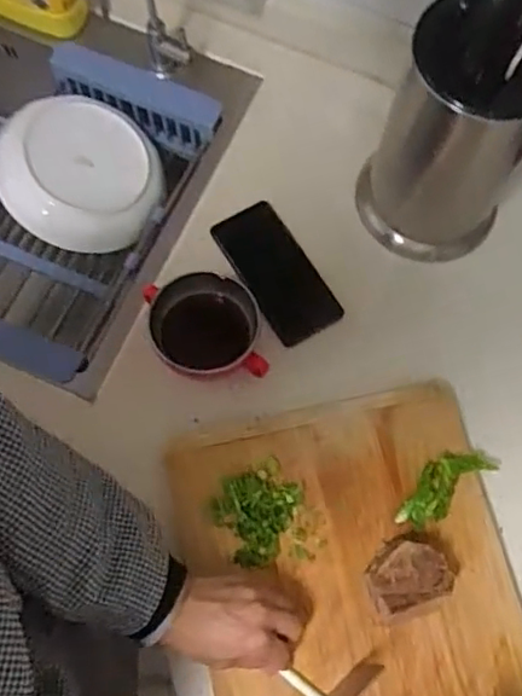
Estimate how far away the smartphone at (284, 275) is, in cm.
77.5
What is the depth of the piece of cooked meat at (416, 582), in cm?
64.6
